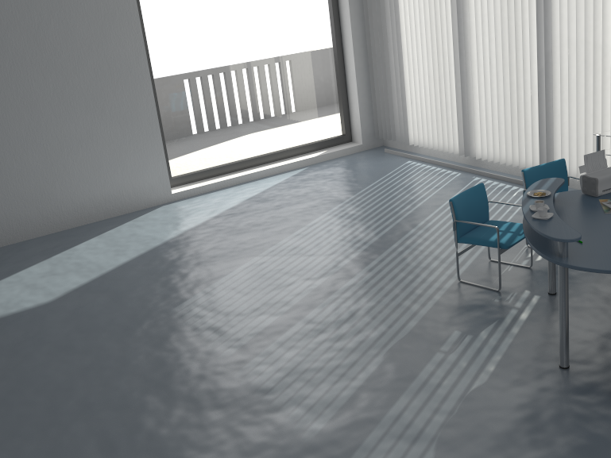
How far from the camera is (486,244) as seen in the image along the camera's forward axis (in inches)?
218

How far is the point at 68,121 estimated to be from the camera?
819 centimetres

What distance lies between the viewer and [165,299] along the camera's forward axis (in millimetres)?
6198

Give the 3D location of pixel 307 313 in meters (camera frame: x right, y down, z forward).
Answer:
(0.01, 0.67, 5.61)

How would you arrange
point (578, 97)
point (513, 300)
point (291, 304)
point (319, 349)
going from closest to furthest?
point (319, 349)
point (513, 300)
point (291, 304)
point (578, 97)

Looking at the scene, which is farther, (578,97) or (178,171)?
(178,171)

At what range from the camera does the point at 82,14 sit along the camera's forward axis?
314 inches

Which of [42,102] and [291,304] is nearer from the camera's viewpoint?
[291,304]

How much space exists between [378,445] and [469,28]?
565 centimetres

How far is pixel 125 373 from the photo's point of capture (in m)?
5.07

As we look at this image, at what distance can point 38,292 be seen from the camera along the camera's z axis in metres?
6.71

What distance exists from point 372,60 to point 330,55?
0.61m

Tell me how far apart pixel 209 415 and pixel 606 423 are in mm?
2320

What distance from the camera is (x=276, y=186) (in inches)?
360

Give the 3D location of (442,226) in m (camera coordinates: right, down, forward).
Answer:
(1.37, -0.03, 7.07)

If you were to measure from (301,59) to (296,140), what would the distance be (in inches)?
45.5

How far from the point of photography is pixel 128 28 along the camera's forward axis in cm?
828

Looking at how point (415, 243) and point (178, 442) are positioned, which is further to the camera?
point (415, 243)

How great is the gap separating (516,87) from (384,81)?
2405 mm

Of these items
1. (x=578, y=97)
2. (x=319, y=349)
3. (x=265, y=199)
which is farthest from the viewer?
(x=265, y=199)

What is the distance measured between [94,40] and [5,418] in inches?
192

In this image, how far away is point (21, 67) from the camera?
7789 millimetres

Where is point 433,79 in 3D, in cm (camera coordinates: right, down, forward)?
(165, -193, 903)
